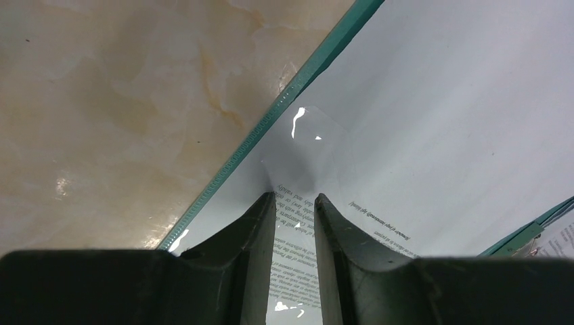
How far from the camera would you say point (467, 247) is? -> 243 mm
How far off is point (500, 234) from whoever took this picture? -> 249 mm
Distance of point (398, 186) from camera < 100 mm? Return a boolean. -> false
Give me the depth of point (355, 96). -> 133 mm
